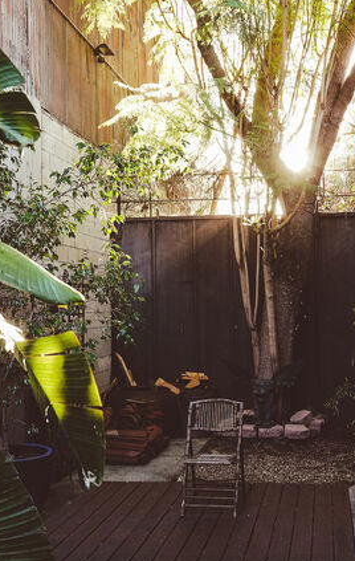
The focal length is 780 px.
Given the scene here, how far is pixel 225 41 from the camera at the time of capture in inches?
348

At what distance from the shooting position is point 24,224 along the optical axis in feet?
20.3

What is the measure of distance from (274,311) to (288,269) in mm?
508

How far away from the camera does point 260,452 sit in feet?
28.1

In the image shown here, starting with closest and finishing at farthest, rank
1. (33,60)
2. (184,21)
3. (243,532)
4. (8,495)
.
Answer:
1. (8,495)
2. (243,532)
3. (33,60)
4. (184,21)

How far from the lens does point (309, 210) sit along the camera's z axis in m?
9.18

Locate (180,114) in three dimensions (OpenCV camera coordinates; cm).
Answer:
(3, -185, 861)

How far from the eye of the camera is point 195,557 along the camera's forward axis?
5.52 m

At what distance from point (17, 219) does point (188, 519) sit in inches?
108

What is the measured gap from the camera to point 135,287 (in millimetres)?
7007

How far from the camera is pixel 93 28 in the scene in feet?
33.9

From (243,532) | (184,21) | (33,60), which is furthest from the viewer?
(184,21)

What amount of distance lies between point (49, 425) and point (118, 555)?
9.56 feet

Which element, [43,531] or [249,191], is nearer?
[43,531]

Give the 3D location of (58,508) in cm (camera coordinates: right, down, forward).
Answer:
(-99, 191, 687)

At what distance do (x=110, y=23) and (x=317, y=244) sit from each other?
3.77m

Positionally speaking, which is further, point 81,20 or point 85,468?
point 81,20

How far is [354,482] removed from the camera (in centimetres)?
730

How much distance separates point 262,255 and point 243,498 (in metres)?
3.32

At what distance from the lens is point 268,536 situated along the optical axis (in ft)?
19.3

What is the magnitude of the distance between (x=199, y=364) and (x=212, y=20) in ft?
14.5

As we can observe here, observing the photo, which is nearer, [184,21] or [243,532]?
[243,532]

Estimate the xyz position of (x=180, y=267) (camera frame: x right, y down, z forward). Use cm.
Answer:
(5, -18, 1034)
